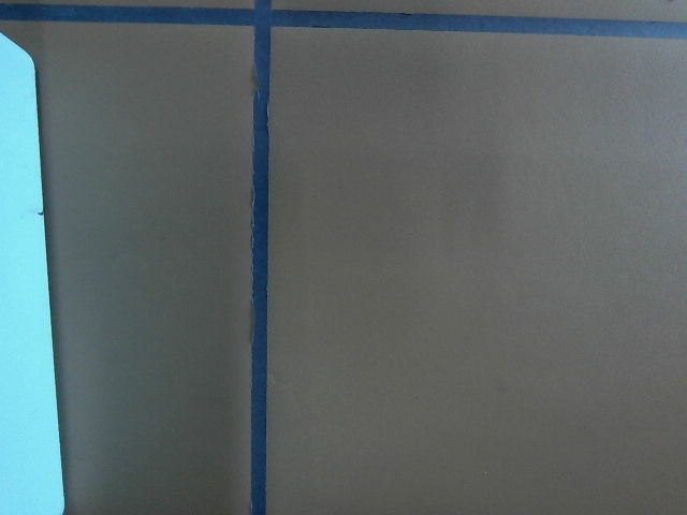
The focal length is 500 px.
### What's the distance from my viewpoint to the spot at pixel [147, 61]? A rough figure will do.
12 inches.

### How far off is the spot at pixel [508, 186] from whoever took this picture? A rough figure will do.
12 inches.

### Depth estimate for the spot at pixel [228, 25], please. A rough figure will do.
12 inches.

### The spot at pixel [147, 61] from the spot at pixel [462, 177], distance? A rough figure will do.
8 inches.

